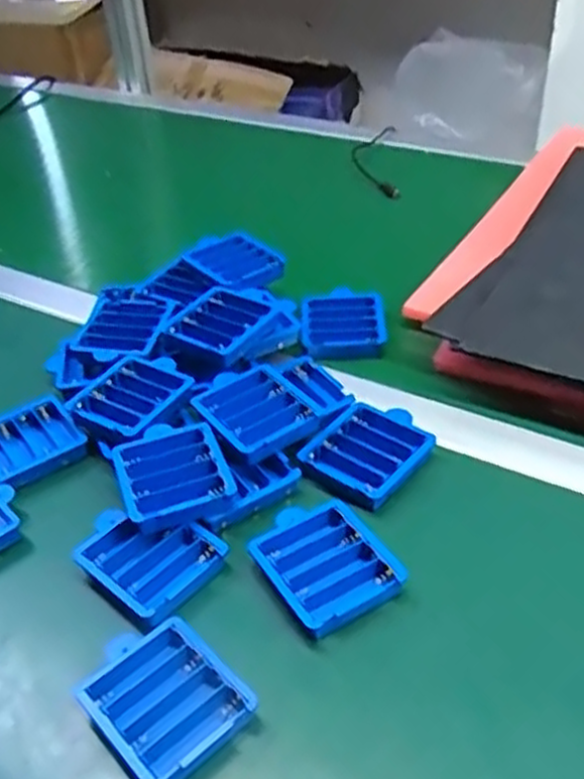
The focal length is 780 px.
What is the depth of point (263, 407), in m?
0.52
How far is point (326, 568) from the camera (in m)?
0.44
